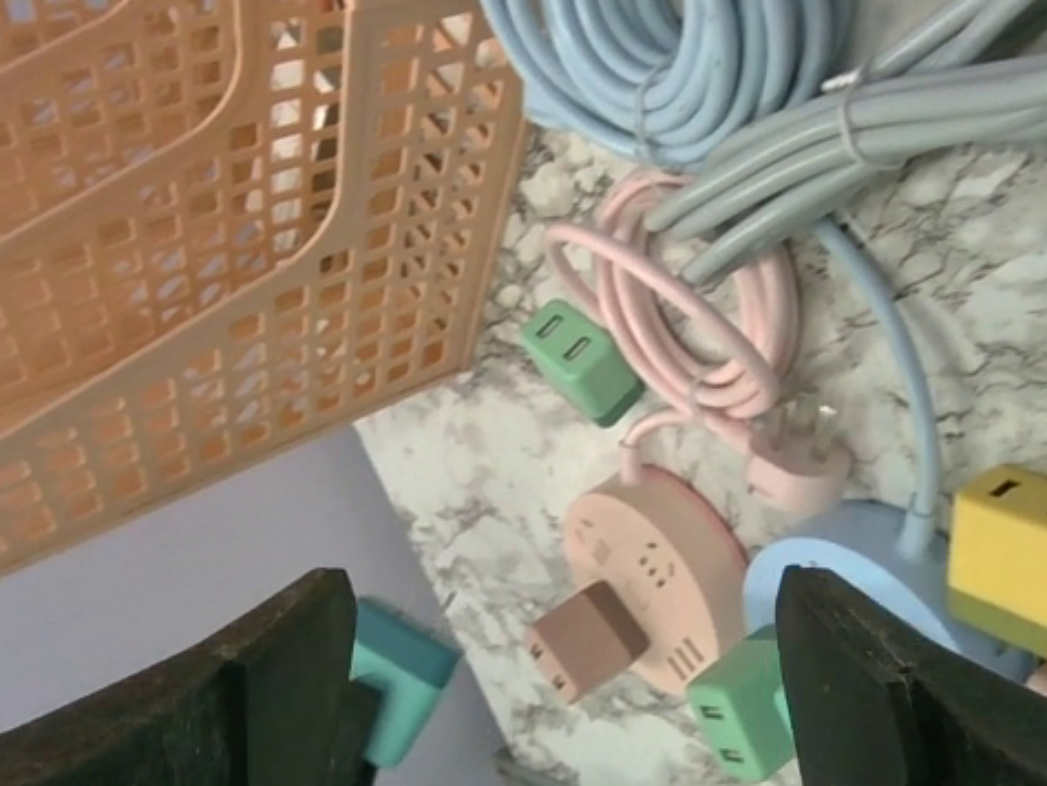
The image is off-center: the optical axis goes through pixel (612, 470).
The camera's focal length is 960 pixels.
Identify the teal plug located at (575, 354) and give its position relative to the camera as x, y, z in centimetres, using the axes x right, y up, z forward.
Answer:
(-1.5, 4.7, 39.2)
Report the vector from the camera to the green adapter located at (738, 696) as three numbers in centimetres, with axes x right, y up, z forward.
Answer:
(4.4, -7.9, 33.5)
